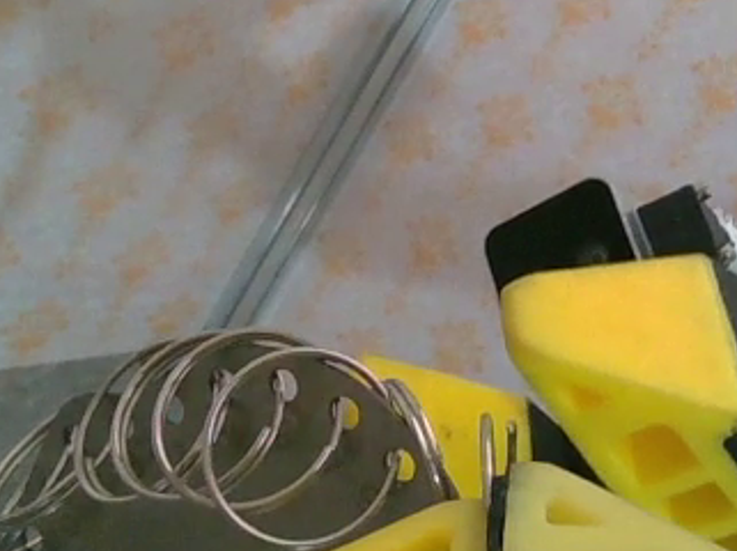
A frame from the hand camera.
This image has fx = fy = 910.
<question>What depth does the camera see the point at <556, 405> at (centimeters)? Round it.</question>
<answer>13 cm</answer>
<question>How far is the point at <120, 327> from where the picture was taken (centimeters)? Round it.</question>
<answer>80 cm</answer>
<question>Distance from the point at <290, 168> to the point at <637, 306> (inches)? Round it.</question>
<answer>28 in</answer>
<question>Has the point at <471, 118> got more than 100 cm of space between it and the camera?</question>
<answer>No</answer>
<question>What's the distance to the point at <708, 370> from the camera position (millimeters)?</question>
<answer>130 mm</answer>
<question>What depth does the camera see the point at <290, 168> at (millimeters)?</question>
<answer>830 mm</answer>
